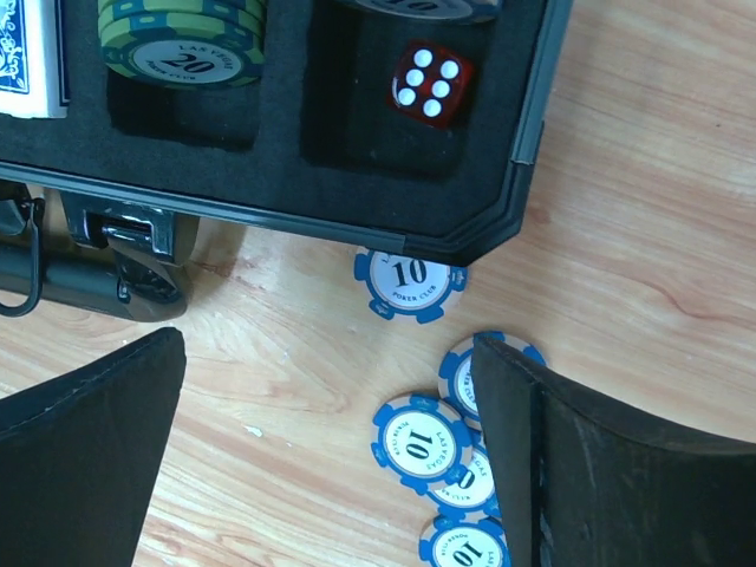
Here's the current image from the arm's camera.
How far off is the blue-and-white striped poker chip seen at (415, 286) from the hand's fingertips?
0.047 meters
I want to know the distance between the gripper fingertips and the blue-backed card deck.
0.108 meters
